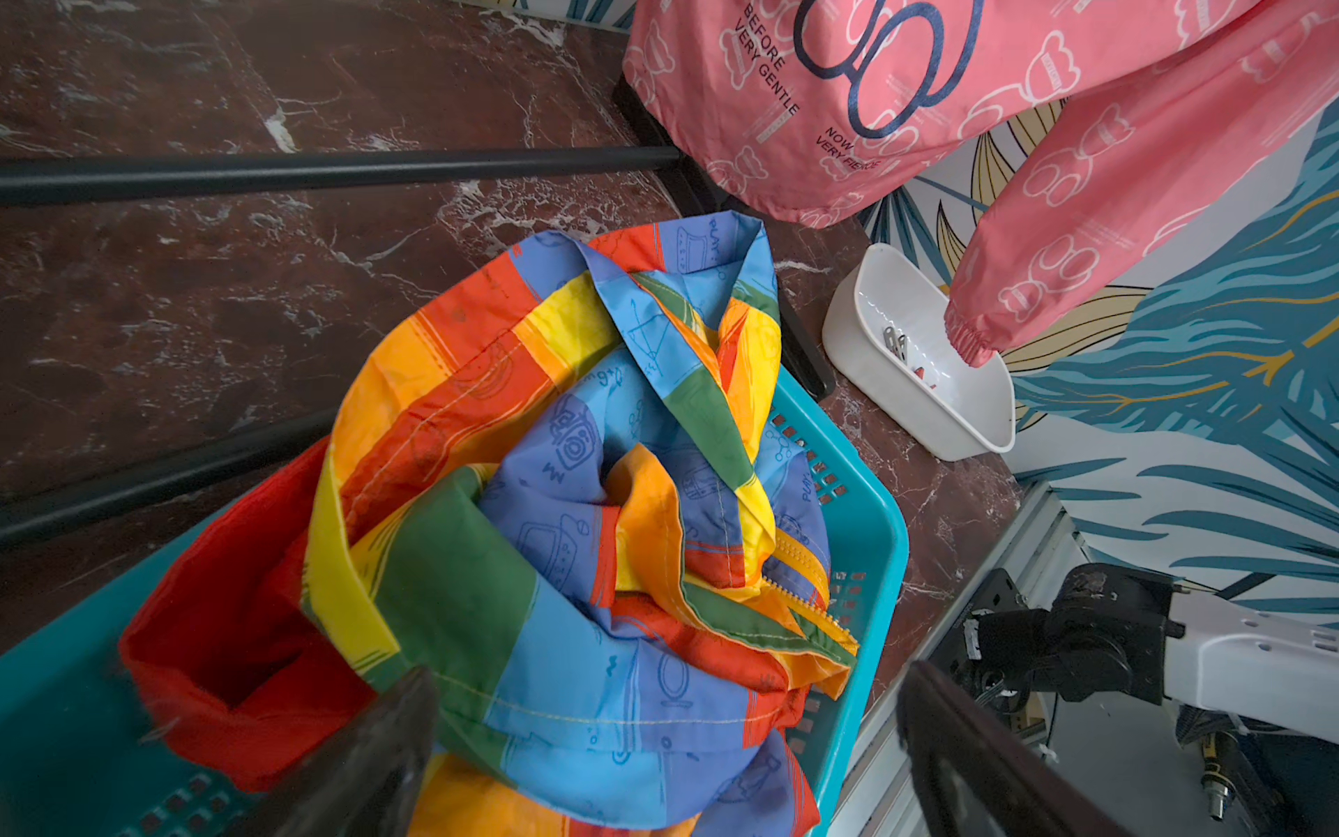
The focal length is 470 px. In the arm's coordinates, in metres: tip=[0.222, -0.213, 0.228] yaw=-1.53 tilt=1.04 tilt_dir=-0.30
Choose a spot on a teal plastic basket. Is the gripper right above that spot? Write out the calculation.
Teal plastic basket: at (155, 800)
Where the gripper would land: (569, 681)
Error right in the image: about -0.112 m
Error up in the image: about -0.035 m
Image right, in the arm's axes = (cos(yaw), sin(yaw)) = (cos(-1.53), sin(-1.53)) = (0.041, -0.999)
Image up, in the arm's axes = (-sin(yaw), cos(yaw)) = (0.999, 0.041)
Move = error right * image right + error up * image up = -0.112 * (0.041, -0.999) + (-0.035) * (0.999, 0.041) = (-0.040, 0.110) m
Goal = tip + move = (0.222, -0.213) + (-0.040, 0.110) = (0.182, -0.103) m
Distance to move = sqrt((-0.040)^2 + 0.110^2) = 0.117 m
Lined up (within 0.02 m)? 0.117 >= 0.02, so no
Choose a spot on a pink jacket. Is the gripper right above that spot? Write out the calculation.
Pink jacket: at (816, 100)
Where the gripper would land: (569, 681)
Error right in the image: about 0.121 m
Error up in the image: about 0.313 m
Image right, in the arm's axes = (cos(yaw), sin(yaw)) = (cos(-1.53), sin(-1.53)) = (0.041, -0.999)
Image up, in the arm's axes = (-sin(yaw), cos(yaw)) = (0.999, 0.041)
Move = error right * image right + error up * image up = 0.121 * (0.041, -0.999) + 0.313 * (0.999, 0.041) = (0.318, -0.108) m
Goal = tip + move = (0.222, -0.213) + (0.318, -0.108) = (0.540, -0.321) m
Distance to move = sqrt(0.318^2 + (-0.108)^2) = 0.336 m
Lined up (within 0.02 m)? 0.336 >= 0.02, so no
